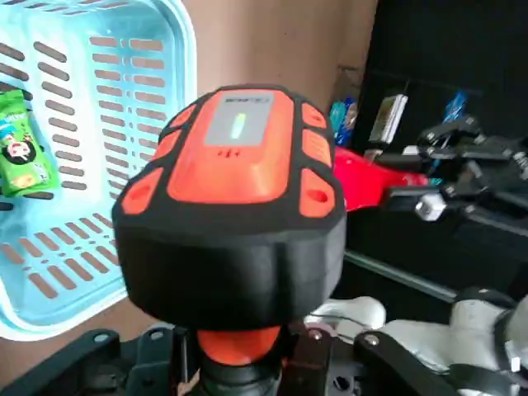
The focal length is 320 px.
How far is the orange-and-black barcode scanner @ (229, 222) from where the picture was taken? 0.072 meters.
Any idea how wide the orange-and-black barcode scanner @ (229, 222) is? 0.056 meters.
